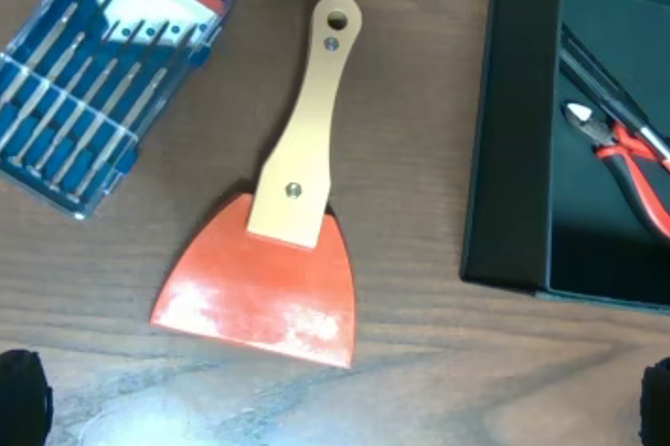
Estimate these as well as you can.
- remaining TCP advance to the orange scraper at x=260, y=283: 16.4 cm.
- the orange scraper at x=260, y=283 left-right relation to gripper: Left.
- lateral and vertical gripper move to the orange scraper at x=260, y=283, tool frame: Left 4.0 cm, then down 10.0 cm.
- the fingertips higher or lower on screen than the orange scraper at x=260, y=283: Lower.
